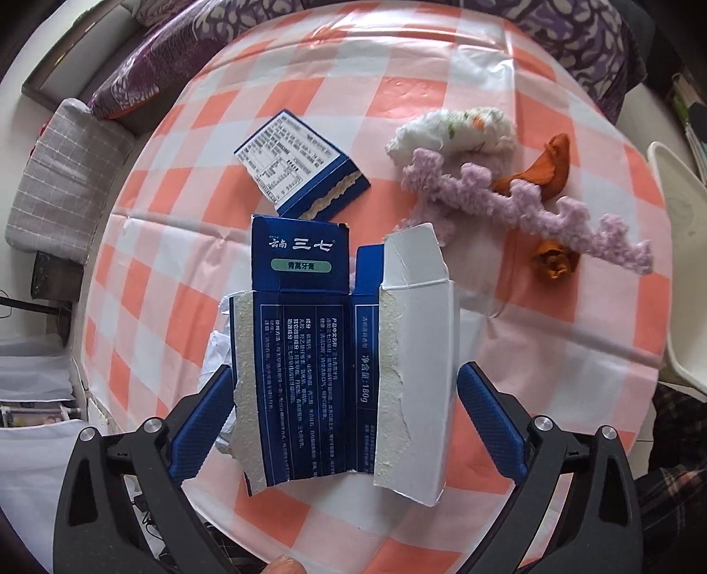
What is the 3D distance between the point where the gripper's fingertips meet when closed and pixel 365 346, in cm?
1.2

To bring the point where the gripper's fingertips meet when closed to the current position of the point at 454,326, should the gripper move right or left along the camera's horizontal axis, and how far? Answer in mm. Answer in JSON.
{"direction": "right", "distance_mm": 41}

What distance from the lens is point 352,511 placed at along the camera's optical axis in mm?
134

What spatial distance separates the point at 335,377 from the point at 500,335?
0.091 metres

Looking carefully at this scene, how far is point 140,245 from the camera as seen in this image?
0.234m

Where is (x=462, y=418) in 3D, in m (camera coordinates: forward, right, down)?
(0.128, 0.063, 0.069)

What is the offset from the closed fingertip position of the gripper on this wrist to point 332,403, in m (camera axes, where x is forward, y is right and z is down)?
(0.001, -0.008, 0.022)

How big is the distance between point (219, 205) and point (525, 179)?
22.4cm

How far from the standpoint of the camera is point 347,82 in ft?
0.620

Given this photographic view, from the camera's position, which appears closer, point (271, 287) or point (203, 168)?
point (271, 287)

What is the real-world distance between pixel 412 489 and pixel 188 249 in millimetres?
236

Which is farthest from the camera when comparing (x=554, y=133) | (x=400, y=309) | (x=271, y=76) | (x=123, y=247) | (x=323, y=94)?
(x=123, y=247)

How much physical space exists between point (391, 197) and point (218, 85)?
0.302m

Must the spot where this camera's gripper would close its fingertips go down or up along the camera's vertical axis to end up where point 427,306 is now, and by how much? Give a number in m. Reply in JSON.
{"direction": "up", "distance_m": 0.029}

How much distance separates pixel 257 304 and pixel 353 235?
0.253 ft

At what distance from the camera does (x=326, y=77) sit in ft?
0.647

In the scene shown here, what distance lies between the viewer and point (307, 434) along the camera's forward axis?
124mm

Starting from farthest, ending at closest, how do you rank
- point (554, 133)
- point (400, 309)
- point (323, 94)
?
point (323, 94) > point (554, 133) > point (400, 309)

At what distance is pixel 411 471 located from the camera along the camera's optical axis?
0.098 metres

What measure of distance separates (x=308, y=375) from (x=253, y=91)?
290mm

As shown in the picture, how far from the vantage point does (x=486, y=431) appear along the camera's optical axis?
0.078 m

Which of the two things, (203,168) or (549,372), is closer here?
(549,372)

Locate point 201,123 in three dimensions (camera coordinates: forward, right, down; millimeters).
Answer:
(241, -174, -200)

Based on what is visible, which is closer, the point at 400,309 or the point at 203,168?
the point at 400,309

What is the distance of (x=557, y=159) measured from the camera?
0.370ft

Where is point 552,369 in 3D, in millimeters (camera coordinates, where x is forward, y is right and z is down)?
(118, 115, 43)

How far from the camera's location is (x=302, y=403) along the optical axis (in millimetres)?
123
